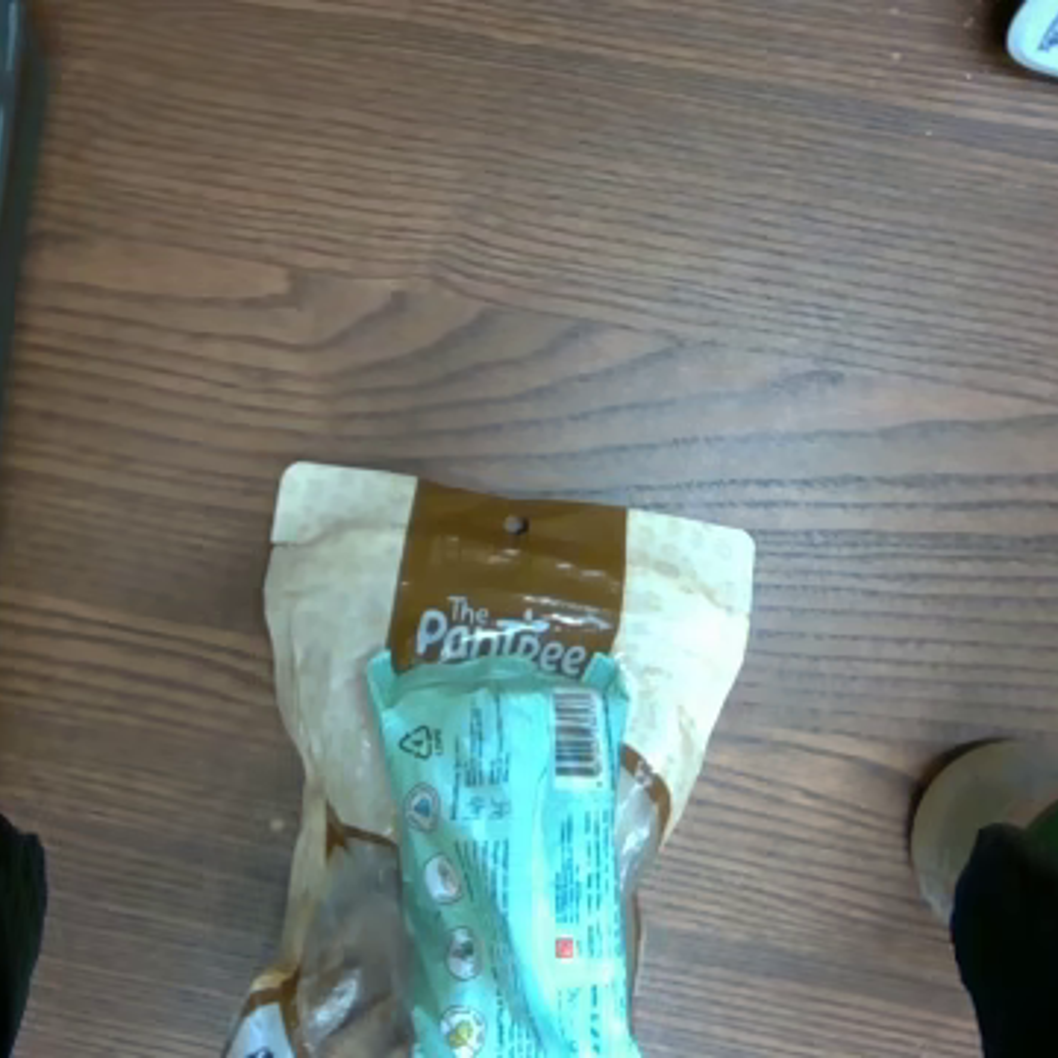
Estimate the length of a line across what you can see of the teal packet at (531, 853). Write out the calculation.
Real size: about 6.0 cm
Edge pixels: (400, 858), (615, 851)
Size in the image = sqrt((615 - 400)^2 + (858 - 851)^2) = 215 px
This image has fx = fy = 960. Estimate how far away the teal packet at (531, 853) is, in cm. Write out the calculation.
Depth = focal length * real size / size in the image = 960 * 6.0 / 215 = 26.8 cm
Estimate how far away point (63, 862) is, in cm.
31.6
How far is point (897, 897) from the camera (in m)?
0.31
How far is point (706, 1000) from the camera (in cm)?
31.2
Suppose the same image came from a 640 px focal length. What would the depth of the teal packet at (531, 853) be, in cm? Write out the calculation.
Depth = focal length * real size / size in the image = 640 * 6.0 / 215 = 17.9 cm
